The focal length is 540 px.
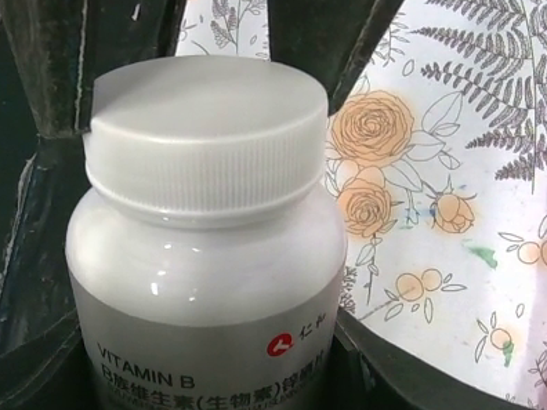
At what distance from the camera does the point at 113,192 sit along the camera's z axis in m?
0.08

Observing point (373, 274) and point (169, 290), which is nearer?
point (169, 290)

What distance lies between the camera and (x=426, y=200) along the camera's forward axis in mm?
258

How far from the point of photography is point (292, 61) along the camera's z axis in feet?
0.33

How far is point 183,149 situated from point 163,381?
0.04 m

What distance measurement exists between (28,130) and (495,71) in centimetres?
25.7

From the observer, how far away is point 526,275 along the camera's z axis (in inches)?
9.44

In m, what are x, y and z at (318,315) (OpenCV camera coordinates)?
(0.007, 0.018, 0.090)

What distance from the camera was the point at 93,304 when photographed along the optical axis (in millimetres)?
85

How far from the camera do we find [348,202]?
0.869ft

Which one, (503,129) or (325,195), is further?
(503,129)

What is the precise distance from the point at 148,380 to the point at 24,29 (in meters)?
0.06

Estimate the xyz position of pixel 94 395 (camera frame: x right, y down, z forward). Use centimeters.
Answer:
(-3.8, 4.0, 10.9)

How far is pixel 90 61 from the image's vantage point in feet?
0.23

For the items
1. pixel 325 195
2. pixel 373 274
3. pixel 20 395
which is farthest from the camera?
pixel 373 274

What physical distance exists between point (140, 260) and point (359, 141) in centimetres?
20.6

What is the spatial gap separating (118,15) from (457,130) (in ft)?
0.69

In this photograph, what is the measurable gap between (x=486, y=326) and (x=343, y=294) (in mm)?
61

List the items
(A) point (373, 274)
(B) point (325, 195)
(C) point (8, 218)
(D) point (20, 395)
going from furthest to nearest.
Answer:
1. (C) point (8, 218)
2. (A) point (373, 274)
3. (B) point (325, 195)
4. (D) point (20, 395)

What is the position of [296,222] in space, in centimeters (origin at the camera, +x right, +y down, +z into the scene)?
(0.3, 0.3, 8.5)

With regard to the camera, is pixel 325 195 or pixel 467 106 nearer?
pixel 325 195

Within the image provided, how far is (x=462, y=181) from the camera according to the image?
0.26 meters

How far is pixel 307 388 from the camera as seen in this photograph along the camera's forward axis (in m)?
0.10
